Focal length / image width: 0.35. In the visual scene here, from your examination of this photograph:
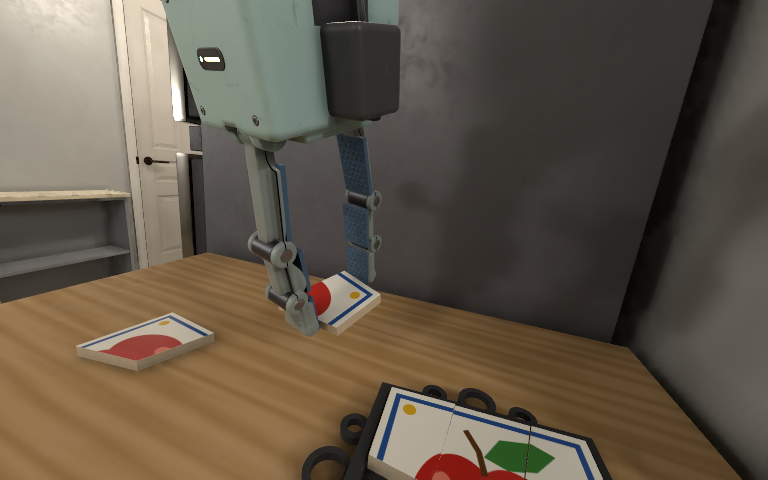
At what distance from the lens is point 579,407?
231 millimetres

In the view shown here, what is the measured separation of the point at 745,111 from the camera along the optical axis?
25.9 cm

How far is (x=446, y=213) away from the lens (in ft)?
1.272

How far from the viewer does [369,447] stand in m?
0.160

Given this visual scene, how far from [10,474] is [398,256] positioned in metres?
0.360

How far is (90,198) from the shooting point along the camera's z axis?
162.6cm

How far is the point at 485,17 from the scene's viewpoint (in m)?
0.332

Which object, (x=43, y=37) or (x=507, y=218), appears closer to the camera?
(x=507, y=218)

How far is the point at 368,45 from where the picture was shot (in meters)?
0.114

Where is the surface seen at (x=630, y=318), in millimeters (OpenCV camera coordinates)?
(328, 105, 383)

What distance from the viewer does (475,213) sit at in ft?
1.232

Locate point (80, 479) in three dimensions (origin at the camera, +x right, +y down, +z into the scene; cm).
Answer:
(-15.7, 12.4, 14.8)

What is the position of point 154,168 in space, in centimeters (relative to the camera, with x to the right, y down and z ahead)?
(-168.6, -52.5, 211.3)

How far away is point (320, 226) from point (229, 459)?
32.6cm

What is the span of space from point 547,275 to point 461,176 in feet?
0.541

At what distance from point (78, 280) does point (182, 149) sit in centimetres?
112.9

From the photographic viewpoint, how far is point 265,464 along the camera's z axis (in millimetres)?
164

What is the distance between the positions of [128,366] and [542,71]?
19.15 inches

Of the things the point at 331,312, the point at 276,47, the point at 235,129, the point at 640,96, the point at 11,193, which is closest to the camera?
the point at 276,47

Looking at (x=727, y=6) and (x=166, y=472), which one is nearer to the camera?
(x=166, y=472)

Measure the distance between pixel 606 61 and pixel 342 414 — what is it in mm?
421

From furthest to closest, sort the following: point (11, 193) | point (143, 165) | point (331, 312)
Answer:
point (143, 165)
point (11, 193)
point (331, 312)
